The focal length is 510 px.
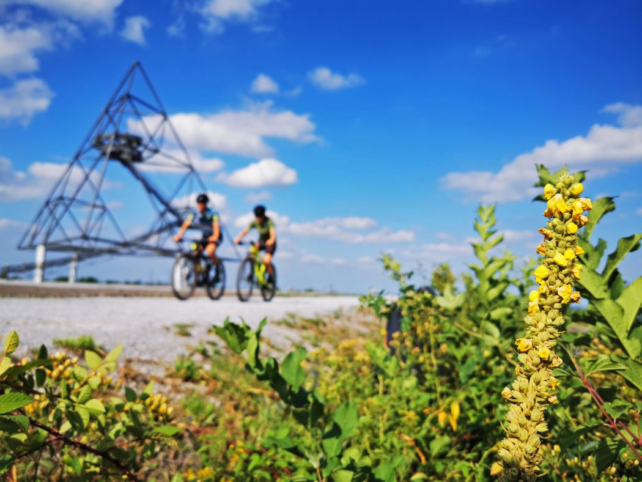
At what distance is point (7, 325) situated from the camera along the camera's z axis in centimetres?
481

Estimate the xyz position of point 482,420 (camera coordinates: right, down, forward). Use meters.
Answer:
(0.76, 0.85, 2.43)

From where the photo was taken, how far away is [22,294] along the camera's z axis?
9.44 m

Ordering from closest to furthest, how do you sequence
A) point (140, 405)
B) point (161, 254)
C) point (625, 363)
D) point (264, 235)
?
1. point (625, 363)
2. point (140, 405)
3. point (264, 235)
4. point (161, 254)

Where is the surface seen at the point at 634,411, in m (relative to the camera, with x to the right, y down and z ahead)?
(1.03, 0.56, 1.70)

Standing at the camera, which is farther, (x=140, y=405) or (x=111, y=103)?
(x=111, y=103)

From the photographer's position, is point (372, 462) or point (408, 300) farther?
point (408, 300)

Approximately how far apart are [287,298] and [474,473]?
13552 millimetres

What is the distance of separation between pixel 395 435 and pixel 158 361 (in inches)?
97.8

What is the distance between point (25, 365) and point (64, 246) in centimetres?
2394

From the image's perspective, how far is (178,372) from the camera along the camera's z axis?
4.21m

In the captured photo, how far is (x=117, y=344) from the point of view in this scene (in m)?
4.60

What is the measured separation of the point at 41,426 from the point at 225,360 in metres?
3.59

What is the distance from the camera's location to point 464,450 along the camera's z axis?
250 centimetres

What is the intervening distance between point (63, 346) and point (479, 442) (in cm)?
328

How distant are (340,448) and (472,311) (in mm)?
2802

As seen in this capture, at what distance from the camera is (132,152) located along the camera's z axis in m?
25.7

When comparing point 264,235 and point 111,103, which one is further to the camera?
point 111,103

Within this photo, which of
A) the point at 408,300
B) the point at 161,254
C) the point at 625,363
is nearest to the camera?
the point at 625,363

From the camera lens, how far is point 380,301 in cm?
294

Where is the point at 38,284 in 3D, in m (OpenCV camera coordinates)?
(-8.03, 1.24, 14.62)

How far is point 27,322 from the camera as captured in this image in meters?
5.29

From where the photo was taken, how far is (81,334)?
4.84 metres
